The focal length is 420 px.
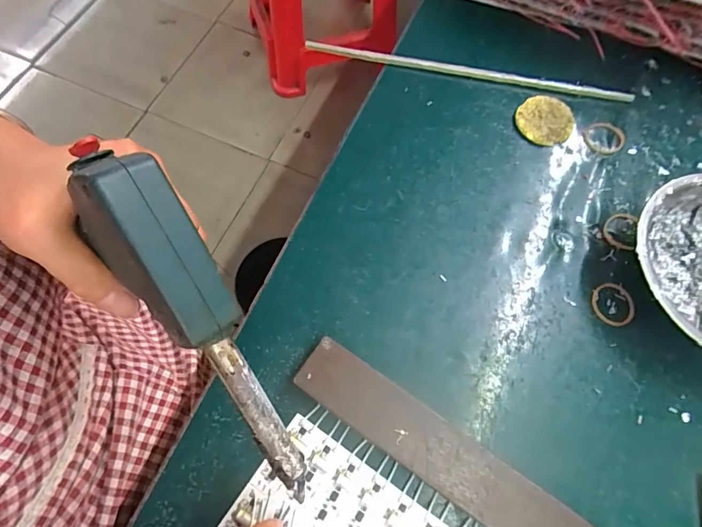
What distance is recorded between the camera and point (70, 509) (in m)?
0.269

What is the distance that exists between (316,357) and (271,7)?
150.0 centimetres

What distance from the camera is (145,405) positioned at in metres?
0.335

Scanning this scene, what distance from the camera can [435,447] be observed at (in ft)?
0.774

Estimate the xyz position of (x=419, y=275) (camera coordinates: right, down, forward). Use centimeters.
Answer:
(4.8, 0.8, 29.0)

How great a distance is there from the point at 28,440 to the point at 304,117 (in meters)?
1.048

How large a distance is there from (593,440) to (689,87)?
305 mm

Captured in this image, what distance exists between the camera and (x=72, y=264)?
7.74 inches

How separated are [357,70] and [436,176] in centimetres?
89.7

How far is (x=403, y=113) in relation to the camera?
338 millimetres

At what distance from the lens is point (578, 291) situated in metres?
0.290

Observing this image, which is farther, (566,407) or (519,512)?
(566,407)

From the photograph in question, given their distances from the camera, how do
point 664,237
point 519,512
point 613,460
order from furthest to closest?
point 664,237 → point 613,460 → point 519,512

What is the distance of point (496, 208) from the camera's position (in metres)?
0.308

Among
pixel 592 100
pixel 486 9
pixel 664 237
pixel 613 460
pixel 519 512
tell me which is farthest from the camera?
pixel 486 9

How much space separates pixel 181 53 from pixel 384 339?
1.453m

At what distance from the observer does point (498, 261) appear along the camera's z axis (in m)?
0.294

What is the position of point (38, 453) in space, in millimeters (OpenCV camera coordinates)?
(-197, 120, 263)

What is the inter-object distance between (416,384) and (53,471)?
24.2cm

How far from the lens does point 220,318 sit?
177 mm

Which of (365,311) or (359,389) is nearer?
(359,389)

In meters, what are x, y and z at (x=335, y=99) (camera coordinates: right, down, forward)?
(-0.046, -0.481, 1.220)

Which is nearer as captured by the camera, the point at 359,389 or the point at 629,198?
the point at 359,389
